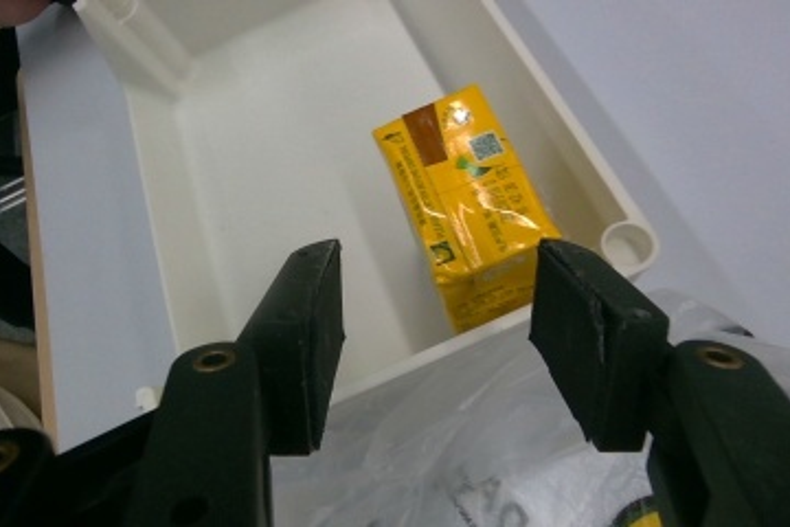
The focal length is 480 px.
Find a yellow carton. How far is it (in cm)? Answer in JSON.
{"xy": [481, 225], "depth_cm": 14.3}
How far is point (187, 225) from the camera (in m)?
0.282
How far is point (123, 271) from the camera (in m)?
0.295
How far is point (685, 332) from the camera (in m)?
0.216
